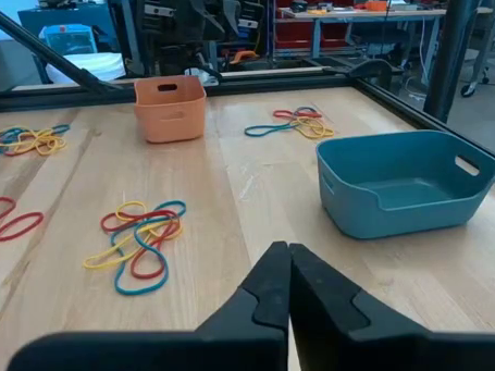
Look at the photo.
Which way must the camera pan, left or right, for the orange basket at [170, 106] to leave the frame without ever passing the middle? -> right
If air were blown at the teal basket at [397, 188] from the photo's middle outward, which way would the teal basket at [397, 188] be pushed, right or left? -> right
